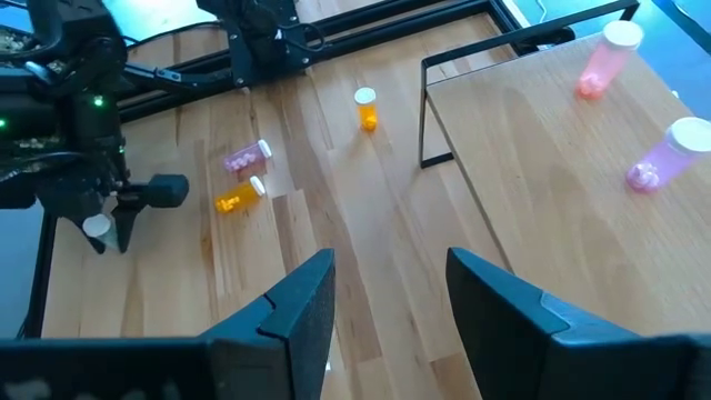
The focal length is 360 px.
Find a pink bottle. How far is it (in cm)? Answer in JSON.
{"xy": [623, 33], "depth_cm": 27.0}
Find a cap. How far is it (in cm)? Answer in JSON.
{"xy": [687, 135], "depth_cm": 22.7}
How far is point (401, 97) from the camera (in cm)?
53.5
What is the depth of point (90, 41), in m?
0.337
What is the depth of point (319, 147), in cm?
51.3
